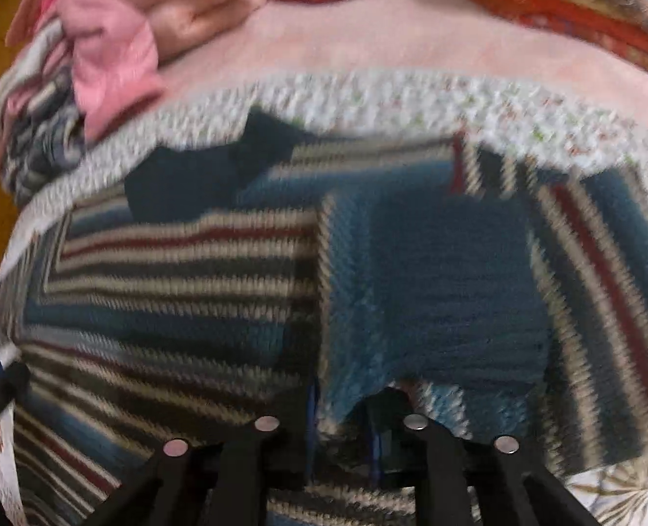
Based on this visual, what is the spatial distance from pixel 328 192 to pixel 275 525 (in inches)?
7.52

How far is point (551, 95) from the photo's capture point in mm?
195

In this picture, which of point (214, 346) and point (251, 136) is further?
point (251, 136)

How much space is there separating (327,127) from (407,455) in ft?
0.75

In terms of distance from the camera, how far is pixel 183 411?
14.4 centimetres

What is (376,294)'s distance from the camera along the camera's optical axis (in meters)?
0.12

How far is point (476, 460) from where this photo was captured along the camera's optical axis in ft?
0.20

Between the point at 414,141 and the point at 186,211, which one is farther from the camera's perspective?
the point at 186,211

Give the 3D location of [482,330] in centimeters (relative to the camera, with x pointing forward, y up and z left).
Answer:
(10.8, -2.7, -6.5)

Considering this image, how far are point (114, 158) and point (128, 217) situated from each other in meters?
0.16

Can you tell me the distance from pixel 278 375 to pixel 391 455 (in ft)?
0.28

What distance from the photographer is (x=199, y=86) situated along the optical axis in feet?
1.11

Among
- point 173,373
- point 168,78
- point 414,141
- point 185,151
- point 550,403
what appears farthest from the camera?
point 168,78

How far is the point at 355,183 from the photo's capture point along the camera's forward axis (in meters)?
0.18

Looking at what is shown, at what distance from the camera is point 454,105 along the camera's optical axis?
0.688 feet

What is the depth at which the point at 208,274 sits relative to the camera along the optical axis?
0.581 ft

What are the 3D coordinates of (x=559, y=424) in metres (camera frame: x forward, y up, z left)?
(0.087, -0.069, -0.104)

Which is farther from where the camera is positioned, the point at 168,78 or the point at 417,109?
the point at 168,78

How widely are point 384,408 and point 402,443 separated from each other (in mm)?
16

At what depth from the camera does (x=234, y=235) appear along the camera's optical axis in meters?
0.18

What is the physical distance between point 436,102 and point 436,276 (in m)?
0.18

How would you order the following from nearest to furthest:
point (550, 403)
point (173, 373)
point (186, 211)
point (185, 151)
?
point (550, 403)
point (173, 373)
point (186, 211)
point (185, 151)

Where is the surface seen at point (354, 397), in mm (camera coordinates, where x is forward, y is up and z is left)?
(96, -46, -10)
